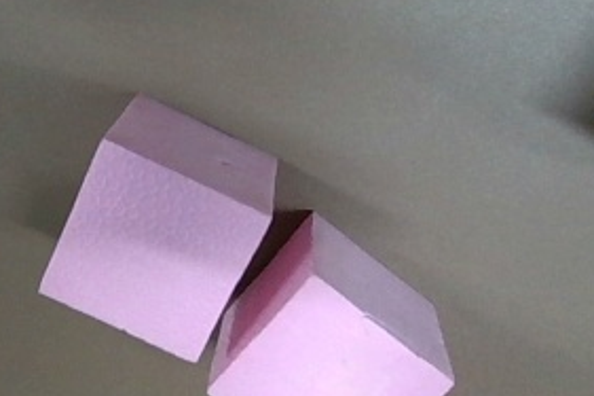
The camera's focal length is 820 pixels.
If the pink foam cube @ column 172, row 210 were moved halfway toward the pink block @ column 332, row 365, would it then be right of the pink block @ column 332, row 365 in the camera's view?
no
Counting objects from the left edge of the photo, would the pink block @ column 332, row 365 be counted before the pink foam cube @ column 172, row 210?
no
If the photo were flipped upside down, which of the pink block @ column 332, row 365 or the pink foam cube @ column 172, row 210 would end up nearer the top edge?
the pink block
